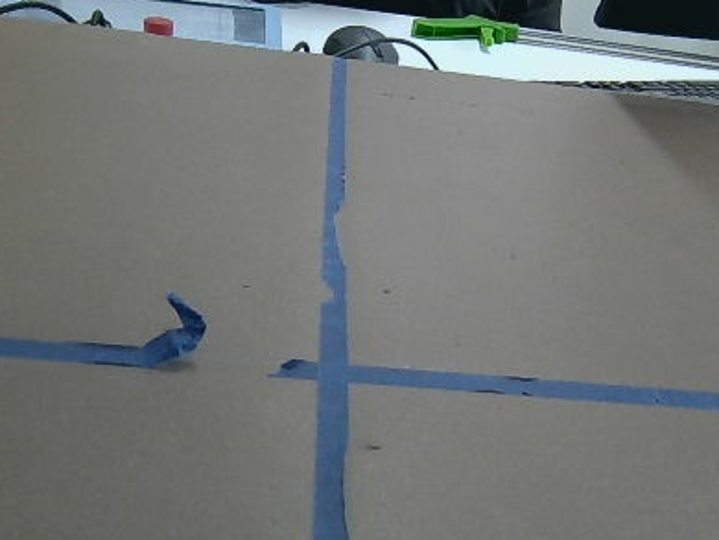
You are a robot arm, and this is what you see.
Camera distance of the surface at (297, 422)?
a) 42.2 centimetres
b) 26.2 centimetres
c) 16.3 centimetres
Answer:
b
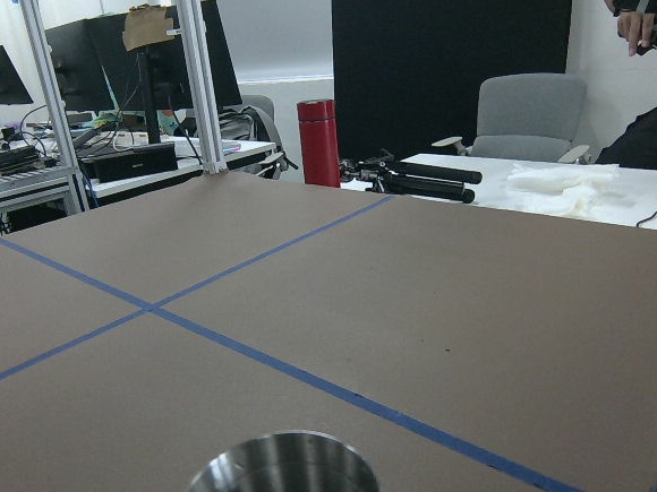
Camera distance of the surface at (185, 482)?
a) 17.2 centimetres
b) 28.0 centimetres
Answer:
b
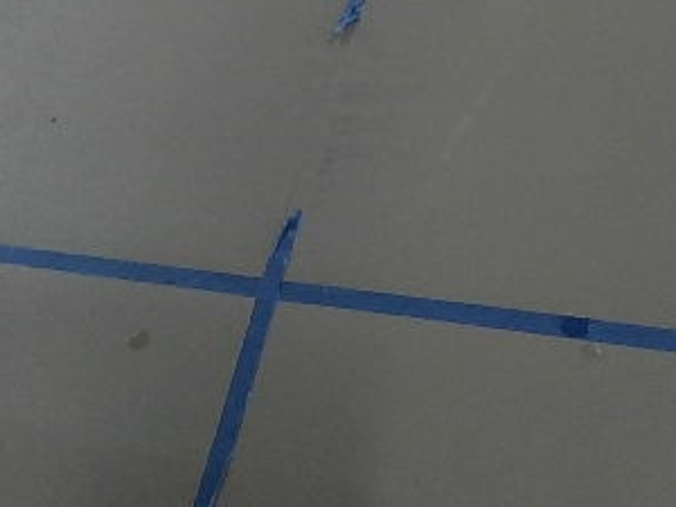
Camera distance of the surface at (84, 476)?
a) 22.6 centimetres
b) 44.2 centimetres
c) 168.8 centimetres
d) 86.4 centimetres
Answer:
b
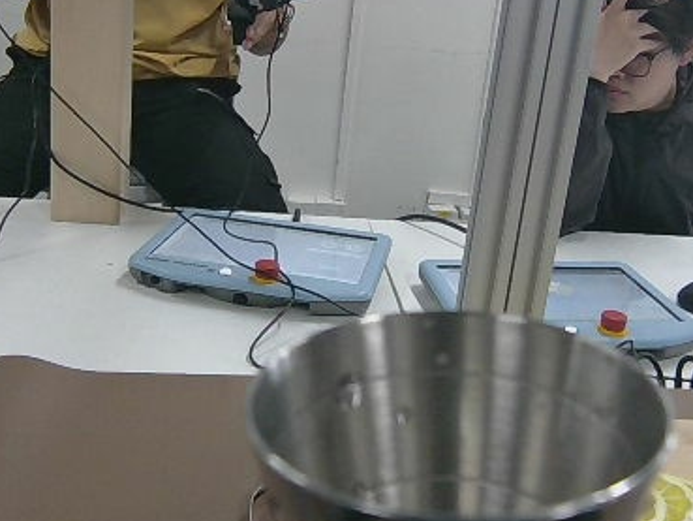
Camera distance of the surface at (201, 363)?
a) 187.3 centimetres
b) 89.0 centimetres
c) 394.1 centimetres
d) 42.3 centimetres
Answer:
b
